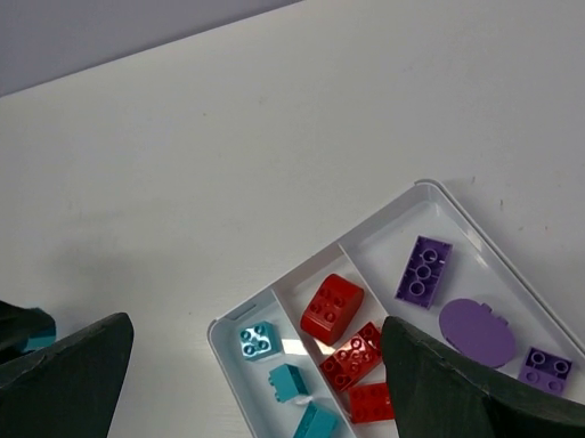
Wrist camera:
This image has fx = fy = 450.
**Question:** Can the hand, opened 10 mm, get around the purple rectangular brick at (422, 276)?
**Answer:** no

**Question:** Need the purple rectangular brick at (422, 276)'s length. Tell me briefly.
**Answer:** The physical length of the purple rectangular brick at (422, 276) comes to roughly 63 mm.

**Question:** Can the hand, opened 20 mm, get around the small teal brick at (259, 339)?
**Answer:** no

